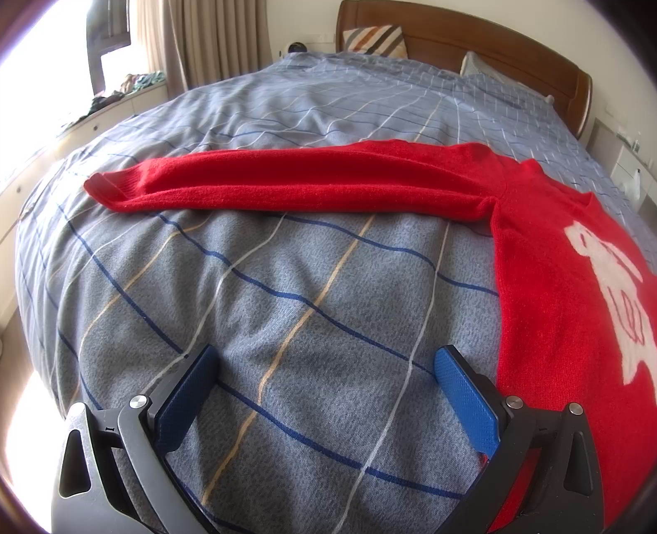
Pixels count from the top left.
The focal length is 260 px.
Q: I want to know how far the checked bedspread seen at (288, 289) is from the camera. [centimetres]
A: 11.3 cm
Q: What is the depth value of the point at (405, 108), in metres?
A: 0.351 m
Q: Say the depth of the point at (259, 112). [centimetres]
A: 29.5 cm
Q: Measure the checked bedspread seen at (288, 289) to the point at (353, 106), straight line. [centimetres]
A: 33.1 cm
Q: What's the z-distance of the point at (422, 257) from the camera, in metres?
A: 0.125 m
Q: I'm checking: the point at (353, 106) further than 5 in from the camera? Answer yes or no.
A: Yes
